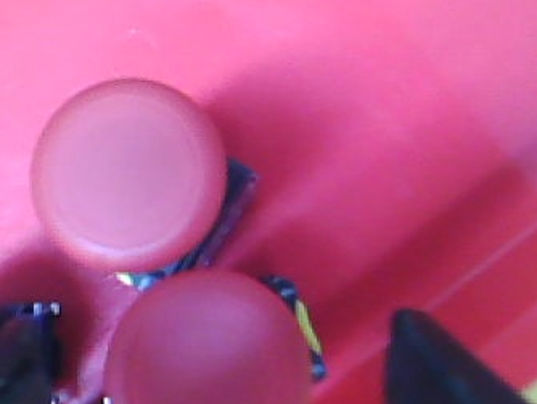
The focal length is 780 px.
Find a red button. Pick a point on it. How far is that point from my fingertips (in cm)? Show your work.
Where the fingertips would meet: pixel (227, 375), depth ≈ 11.7 cm
Red button: pixel (208, 362), depth ≈ 13.5 cm
Ahead = object depth - fingertip depth = 13.5 - 11.7 = 1.8 cm
Right of the fingertips ≈ -0.3 cm
Down from the fingertips ≈ 0.3 cm
Distance = √(ahead² + right² + down²) = √(1.8² + (-0.3)² + 0.3²) = 1.8 cm
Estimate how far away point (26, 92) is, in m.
0.232
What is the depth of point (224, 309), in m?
0.136
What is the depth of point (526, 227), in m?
0.216
